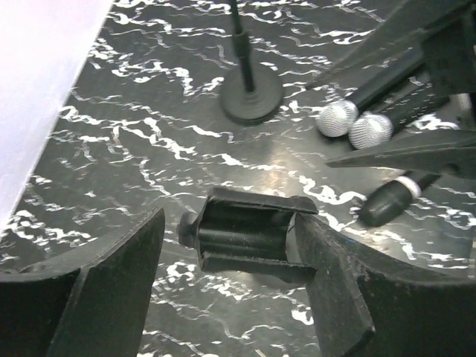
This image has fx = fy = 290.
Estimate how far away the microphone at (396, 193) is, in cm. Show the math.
Actual size ≈ 3.9 cm
Edge pixels: (387, 183), (407, 207)
Size in the image = √((407 − 387)² + (207 − 183)²) = 31 px
Distance from the camera = focal length × actual size / size in the image = 290 × 3.9 / 31 = 36.5 cm
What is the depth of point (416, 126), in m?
0.435
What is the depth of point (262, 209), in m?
0.143
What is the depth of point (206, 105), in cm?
50.0
